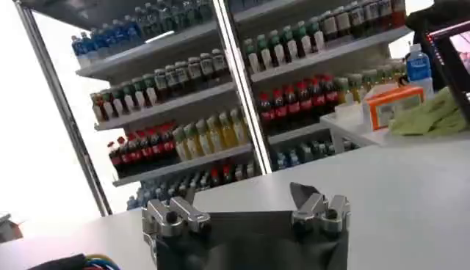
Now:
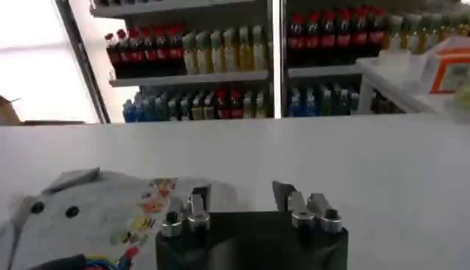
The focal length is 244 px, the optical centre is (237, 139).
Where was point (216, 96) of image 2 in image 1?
[210, 175]
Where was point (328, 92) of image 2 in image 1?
[308, 149]
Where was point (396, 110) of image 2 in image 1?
hidden
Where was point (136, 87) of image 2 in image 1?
[138, 183]
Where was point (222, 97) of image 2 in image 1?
[215, 175]
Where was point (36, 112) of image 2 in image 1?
[43, 229]
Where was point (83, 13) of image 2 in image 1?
[88, 130]
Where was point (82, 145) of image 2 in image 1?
[91, 235]
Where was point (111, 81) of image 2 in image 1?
[114, 182]
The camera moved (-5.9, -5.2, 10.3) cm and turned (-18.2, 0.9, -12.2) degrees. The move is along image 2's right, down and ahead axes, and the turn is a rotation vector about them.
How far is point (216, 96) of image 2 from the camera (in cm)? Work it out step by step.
Same point in image 1: (210, 175)
Lens distortion: small
Corrected for the turn = (210, 175) rotated by (18.2, -0.9, 12.2) degrees = (207, 90)
Shift in x = 207 - 216 = -9 px, too small to triangulate
Depth ≈ 141.0 cm
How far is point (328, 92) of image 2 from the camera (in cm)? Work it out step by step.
Same point in image 1: (308, 149)
Lens distortion: small
Corrected for the turn = (308, 149) rotated by (18.2, -0.9, 12.2) degrees = (310, 86)
Shift in x = 310 - 328 = -18 px
Pixels from centre = 310 - 237 = 73 px
Depth = (focal length × move right - pixels from centre × move ahead) / shift = (244 × (-5.9) - 73 × 10.3) / (-18) = (-1439.6 - 751.9) / (-18) = -2191.5 / (-18) = 121.8 cm
